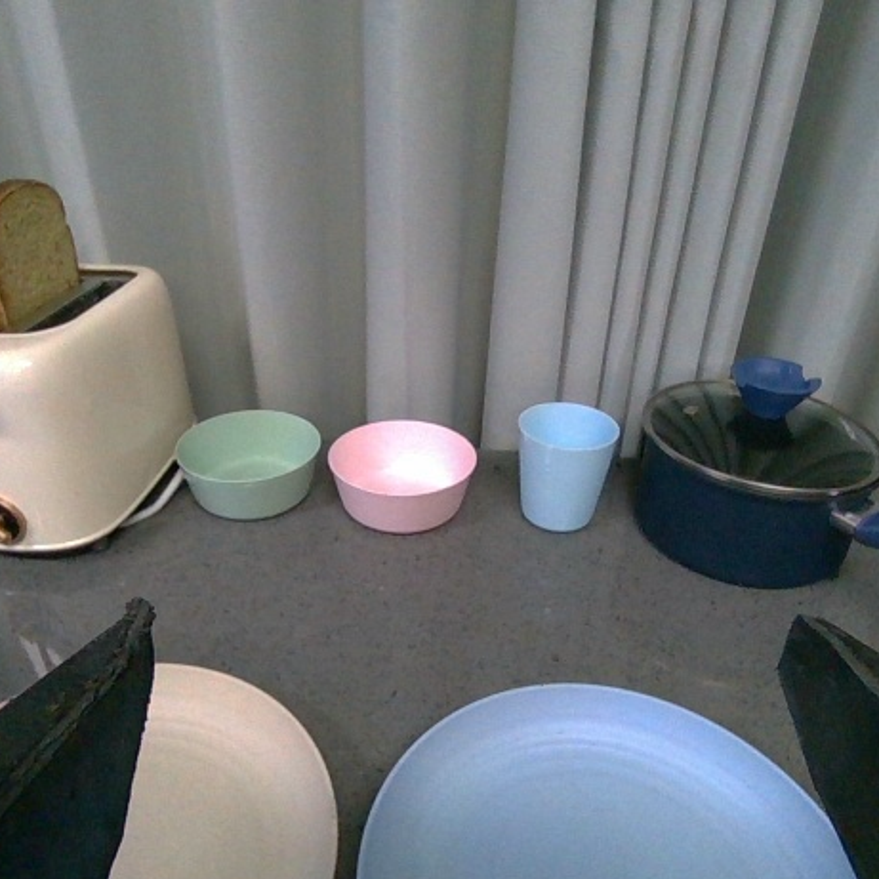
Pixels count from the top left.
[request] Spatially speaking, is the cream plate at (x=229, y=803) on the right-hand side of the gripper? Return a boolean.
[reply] False
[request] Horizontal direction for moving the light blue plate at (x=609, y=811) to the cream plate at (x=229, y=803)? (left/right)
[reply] Left.
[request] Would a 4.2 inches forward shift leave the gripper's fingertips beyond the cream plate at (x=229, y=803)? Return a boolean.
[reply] False
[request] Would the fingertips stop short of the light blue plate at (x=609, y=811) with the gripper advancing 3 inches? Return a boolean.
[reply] True
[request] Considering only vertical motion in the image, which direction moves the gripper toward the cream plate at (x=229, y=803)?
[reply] Down.
